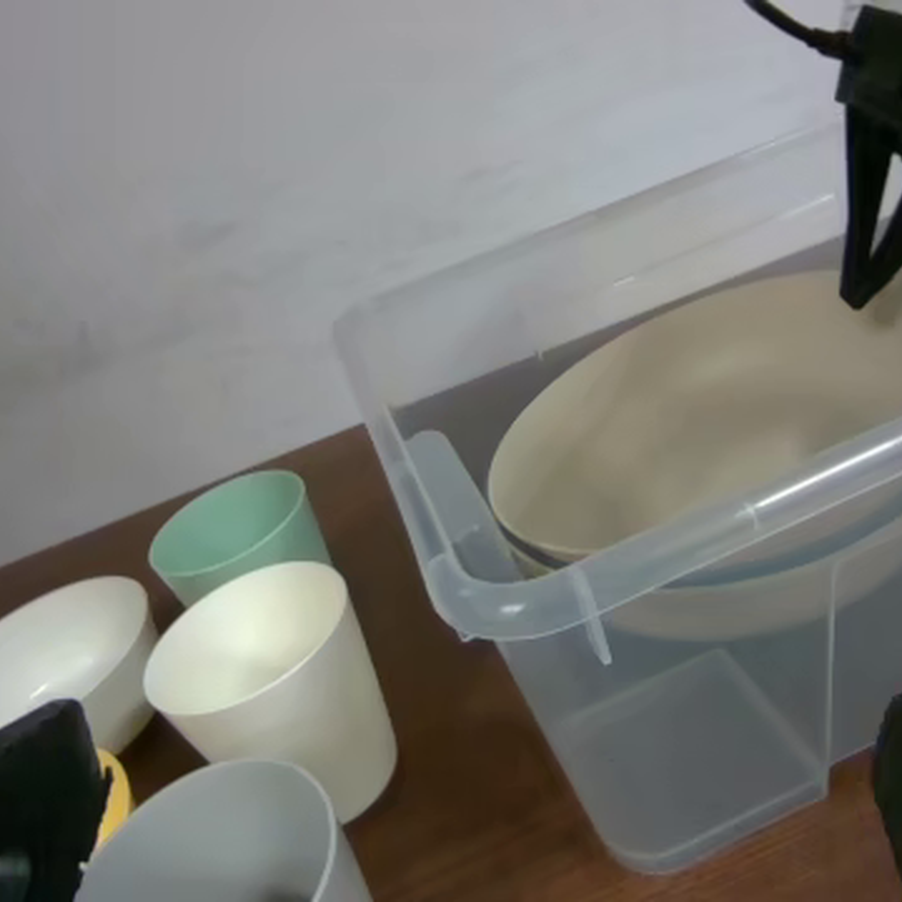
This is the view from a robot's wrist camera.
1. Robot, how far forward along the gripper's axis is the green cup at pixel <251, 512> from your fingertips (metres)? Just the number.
0.28
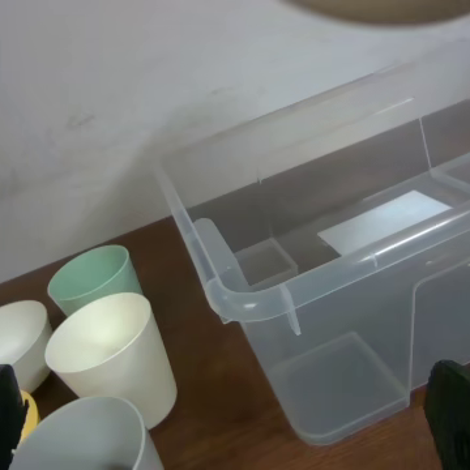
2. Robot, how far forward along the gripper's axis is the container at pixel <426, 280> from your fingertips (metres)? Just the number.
0.11
